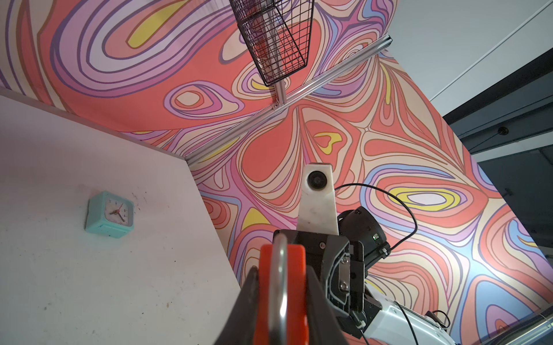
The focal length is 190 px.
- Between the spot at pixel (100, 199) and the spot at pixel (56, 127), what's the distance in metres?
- 0.153 meters
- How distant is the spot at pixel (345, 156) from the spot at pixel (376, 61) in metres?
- 0.408 meters
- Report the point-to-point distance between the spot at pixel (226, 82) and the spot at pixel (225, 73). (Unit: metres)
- 0.031 meters
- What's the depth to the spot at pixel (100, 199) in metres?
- 0.327 meters
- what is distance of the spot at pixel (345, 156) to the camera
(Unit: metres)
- 0.747 meters
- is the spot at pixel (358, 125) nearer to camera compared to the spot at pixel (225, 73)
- no
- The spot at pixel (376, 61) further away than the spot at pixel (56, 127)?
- yes
